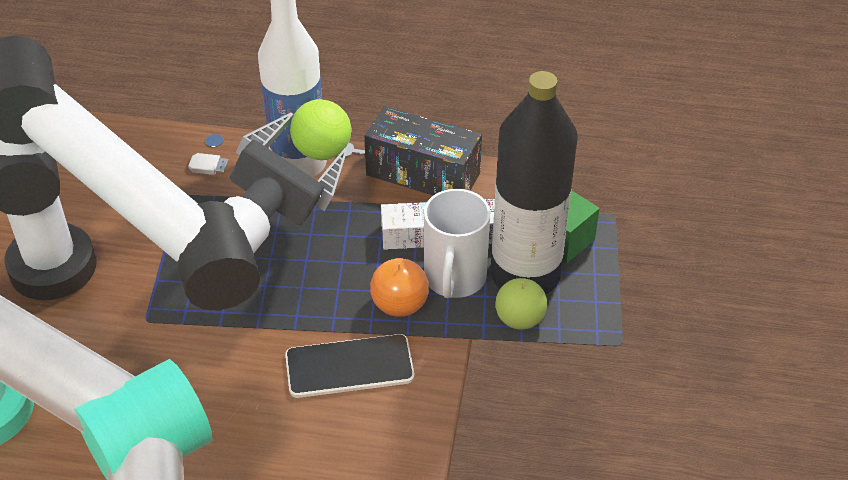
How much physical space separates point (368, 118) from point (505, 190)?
5.069 feet

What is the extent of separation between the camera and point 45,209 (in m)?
1.464

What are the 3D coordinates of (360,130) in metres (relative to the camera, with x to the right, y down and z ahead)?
(-0.148, -0.255, 2.911)

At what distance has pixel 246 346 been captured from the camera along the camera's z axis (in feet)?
4.894

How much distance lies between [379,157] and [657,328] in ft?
3.432

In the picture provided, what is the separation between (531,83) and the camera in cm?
134.0

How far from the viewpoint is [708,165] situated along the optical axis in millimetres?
2833

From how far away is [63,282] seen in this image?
1522 millimetres

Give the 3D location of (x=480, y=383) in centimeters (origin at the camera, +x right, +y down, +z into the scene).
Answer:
(10.9, 27.7, 241.8)

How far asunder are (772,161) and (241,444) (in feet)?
5.908

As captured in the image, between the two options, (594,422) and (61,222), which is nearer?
(61,222)

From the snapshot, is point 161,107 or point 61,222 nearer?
point 61,222

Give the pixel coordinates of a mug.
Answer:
(456, 254)

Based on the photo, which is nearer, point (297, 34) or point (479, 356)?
point (297, 34)

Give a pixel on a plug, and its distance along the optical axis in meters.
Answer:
(208, 164), 1.691 meters

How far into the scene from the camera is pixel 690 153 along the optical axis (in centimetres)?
286.0

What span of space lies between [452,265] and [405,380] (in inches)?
5.98

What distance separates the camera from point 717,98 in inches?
117.74

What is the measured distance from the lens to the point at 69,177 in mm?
1687
